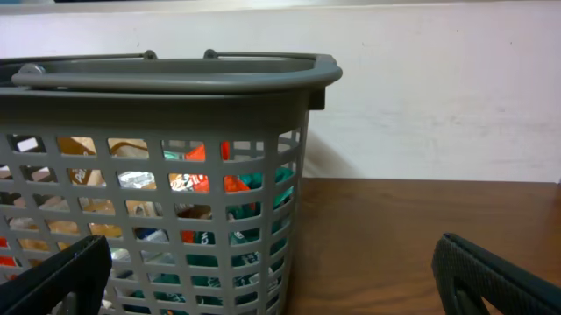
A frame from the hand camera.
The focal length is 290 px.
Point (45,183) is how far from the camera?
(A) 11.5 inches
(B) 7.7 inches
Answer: B
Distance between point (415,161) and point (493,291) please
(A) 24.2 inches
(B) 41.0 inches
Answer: A
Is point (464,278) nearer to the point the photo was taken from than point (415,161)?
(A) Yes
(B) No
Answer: A
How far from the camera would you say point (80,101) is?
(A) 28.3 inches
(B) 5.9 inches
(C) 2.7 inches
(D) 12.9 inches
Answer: B
